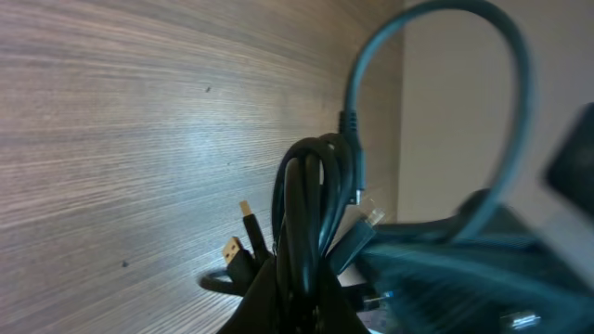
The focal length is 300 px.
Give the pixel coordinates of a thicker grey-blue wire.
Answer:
(436, 6)

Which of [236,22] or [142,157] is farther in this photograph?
[236,22]

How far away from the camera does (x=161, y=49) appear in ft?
0.888

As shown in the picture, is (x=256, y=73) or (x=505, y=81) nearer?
(x=256, y=73)

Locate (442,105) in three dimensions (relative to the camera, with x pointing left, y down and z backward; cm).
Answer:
(-39.7, -17.2, -82.1)

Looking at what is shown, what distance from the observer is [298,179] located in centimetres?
9.6

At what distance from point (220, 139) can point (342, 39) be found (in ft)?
1.121

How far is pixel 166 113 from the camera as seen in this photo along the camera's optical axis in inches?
11.01

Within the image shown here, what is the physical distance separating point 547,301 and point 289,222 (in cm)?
9.9

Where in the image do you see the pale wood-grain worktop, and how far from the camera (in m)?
[111,121], 0.241 m

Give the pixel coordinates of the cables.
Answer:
(312, 199)

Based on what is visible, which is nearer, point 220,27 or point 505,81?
point 220,27

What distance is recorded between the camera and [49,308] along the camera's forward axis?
0.711ft

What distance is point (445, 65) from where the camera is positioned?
803 mm

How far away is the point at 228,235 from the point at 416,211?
70.0cm

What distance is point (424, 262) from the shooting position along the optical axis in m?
0.111

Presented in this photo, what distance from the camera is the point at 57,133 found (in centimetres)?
21.2

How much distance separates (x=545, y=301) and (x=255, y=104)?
1.087ft

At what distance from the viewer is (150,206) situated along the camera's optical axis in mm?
274

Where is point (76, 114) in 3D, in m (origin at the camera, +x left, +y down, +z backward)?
(0.164, -0.040, -0.221)
